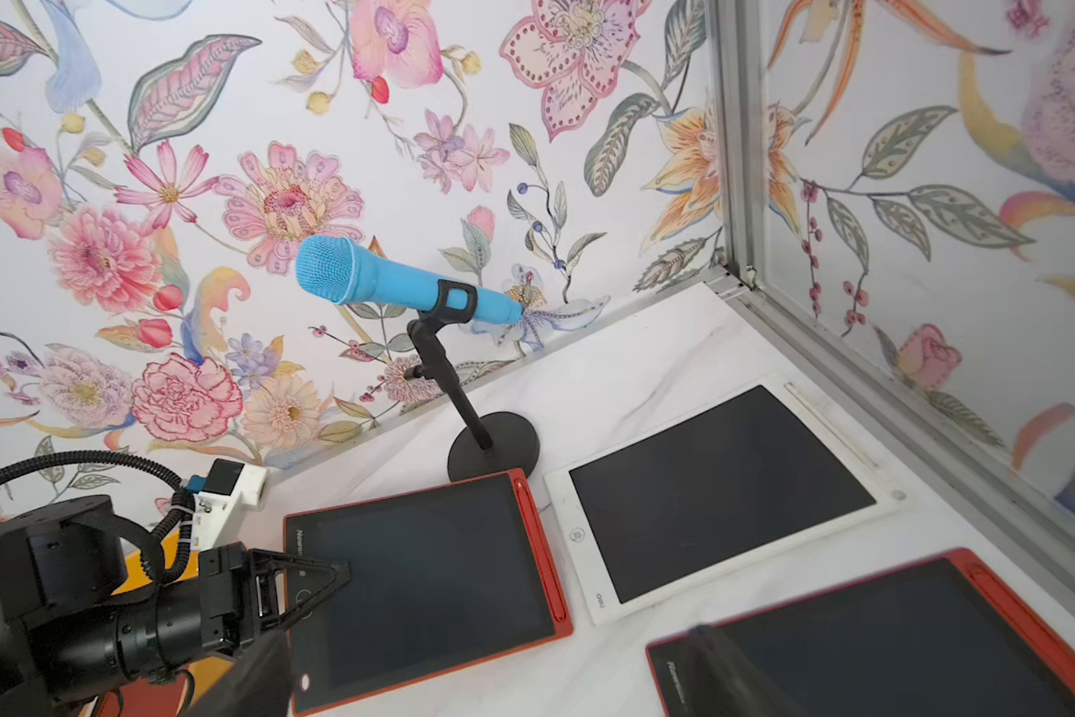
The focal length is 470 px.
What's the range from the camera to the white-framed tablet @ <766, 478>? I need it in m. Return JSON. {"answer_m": 0.407}
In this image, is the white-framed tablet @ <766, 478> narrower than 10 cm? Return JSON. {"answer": false}
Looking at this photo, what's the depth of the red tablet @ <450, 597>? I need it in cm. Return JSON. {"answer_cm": 40.6}
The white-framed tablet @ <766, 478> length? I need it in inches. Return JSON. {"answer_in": 10.1}
